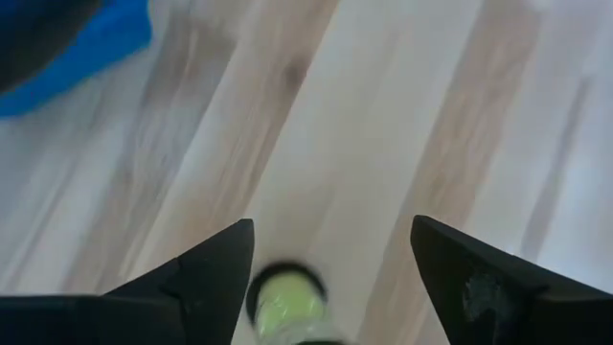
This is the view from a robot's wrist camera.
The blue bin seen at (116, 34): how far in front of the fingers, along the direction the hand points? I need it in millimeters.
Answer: 48
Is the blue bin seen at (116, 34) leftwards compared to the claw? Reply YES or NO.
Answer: YES.
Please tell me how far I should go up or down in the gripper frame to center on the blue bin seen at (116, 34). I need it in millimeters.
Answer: 68 up
